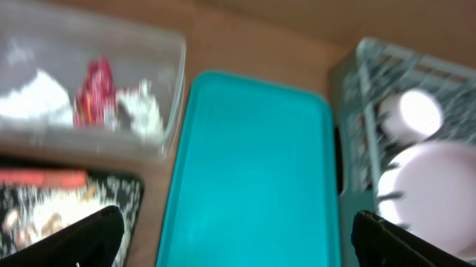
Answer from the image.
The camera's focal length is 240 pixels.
How much approach distance remains between the fingertips and the teal tray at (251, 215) in mm?
Approx. 243 millimeters.
Could you work out how far sideways the hand has to go to line up with the teal tray in mm?
Right: 23 millimeters.
